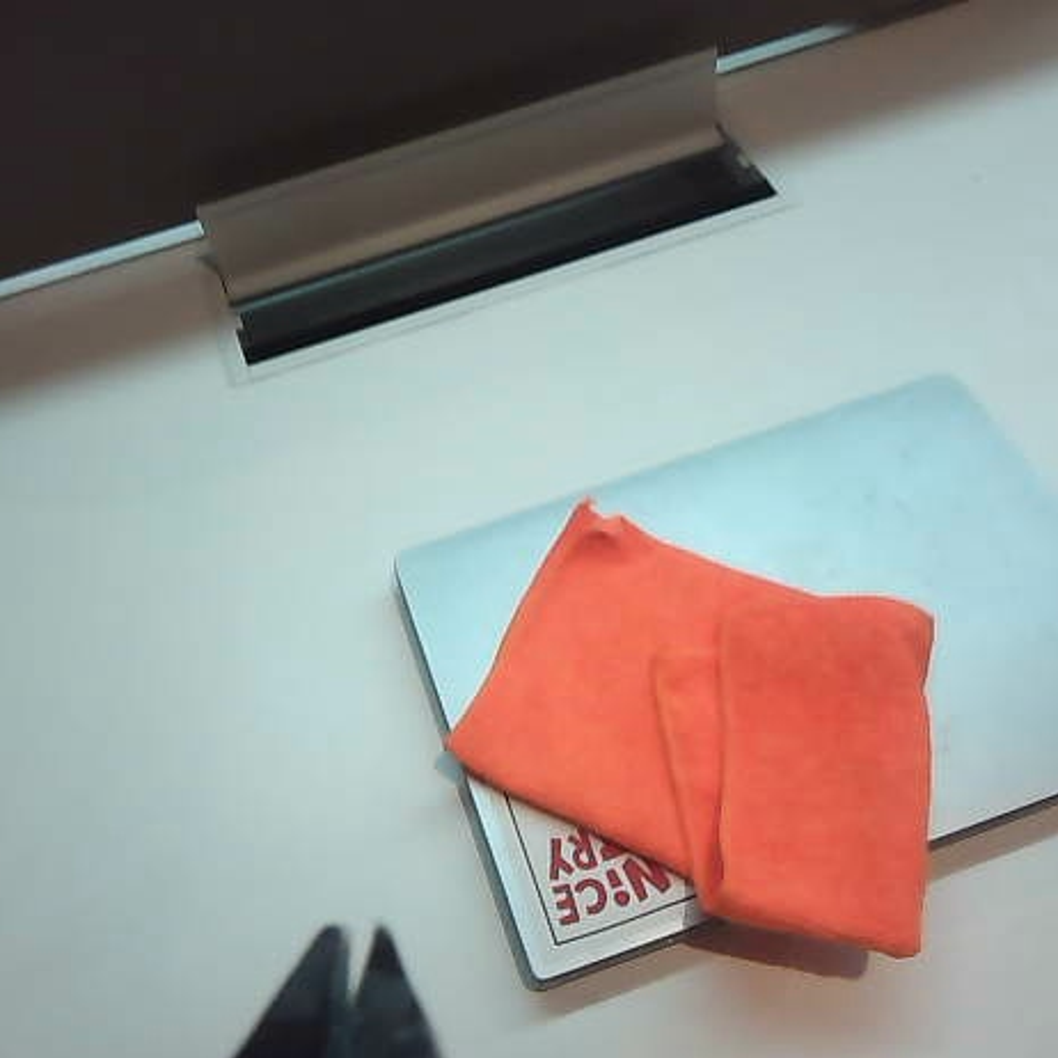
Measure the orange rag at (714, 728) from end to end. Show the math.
Real size: about 19.0 cm
Opposite edges: (496, 659), (928, 796)
Apparent size = sqrt((928 - 496)^2 + (796 - 659)^2) = 453 px
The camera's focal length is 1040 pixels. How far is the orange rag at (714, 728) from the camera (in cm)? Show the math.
Distance from the camera = focal length * real size / apparent size = 1040 * 19.0 / 453 = 43.6 cm
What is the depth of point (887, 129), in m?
0.732
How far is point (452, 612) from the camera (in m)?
0.524
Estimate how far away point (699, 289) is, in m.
0.667
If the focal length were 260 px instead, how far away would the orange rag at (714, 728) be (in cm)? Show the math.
Distance from the camera = focal length * real size / apparent size = 260 * 19.0 / 453 = 10.9 cm
